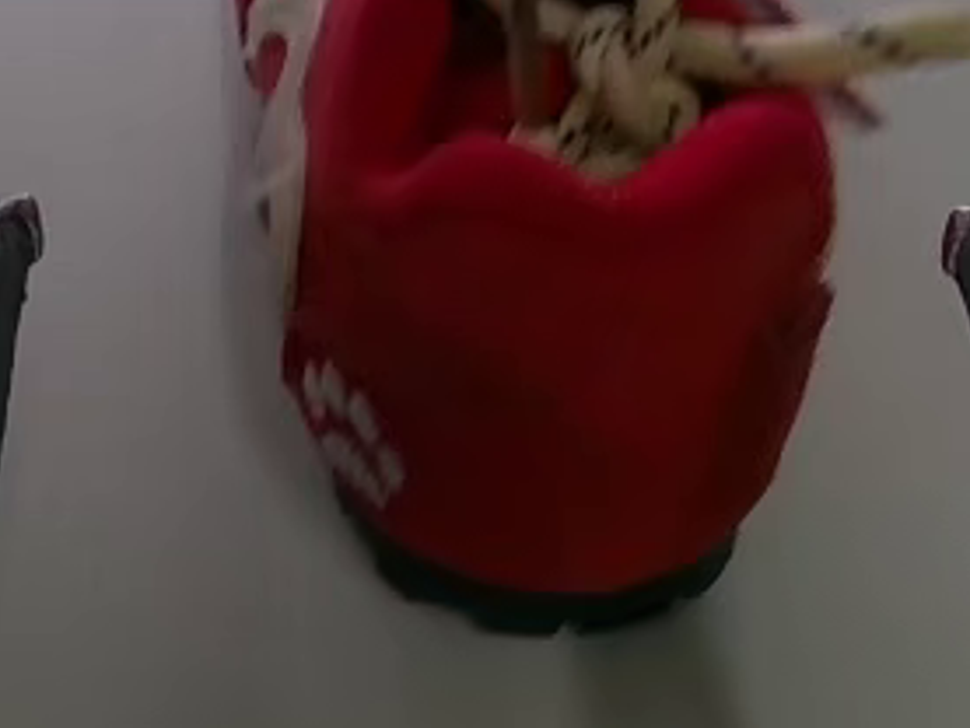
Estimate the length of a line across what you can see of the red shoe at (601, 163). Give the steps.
Physical size ~ 5.6 cm
Endpoints: (262, 210), (821, 134)
Apparent size = sqrt((821 - 262)**2 + (210 - 134)**2) = 564 px
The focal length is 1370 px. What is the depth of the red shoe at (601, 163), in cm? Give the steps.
Distance = focal length * physical size / apparent size = 1370 * 5.6 / 564 = 13.6 cm
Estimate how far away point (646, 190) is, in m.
0.112
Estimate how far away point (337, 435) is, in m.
0.145
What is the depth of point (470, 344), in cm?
12.6
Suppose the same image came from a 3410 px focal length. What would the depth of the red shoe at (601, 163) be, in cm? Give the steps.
Distance = focal length * physical size / apparent size = 3410 * 5.6 / 564 = 33.9 cm
